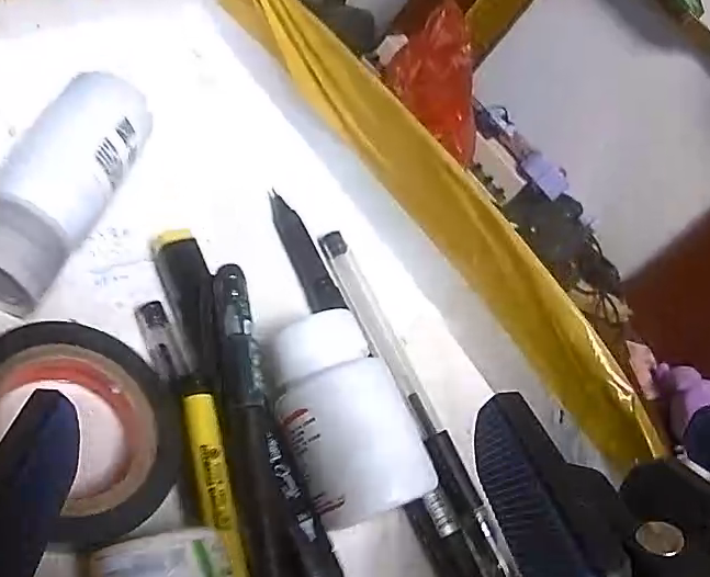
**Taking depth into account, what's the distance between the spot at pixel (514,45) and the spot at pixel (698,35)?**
Roughly 13.8in.

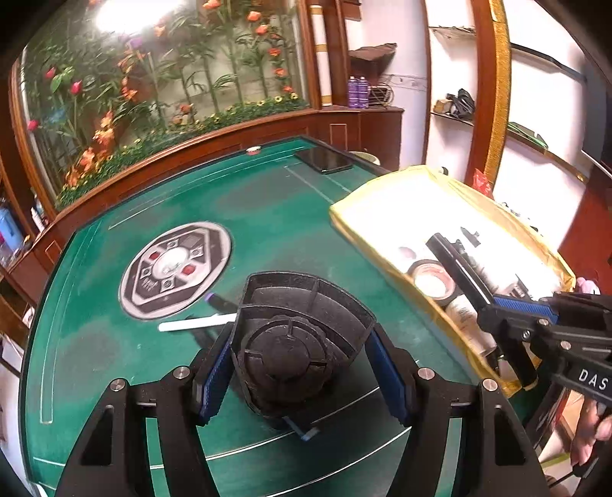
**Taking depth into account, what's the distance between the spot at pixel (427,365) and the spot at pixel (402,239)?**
Roughly 5.4in.

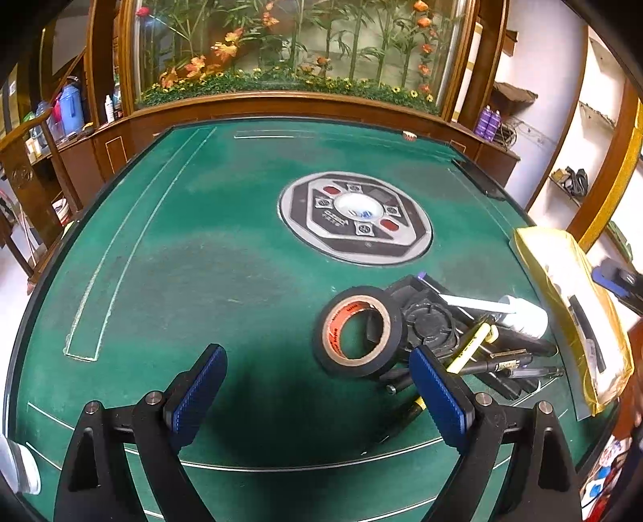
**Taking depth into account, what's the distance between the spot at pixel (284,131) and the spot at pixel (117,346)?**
Roughly 19.9in.

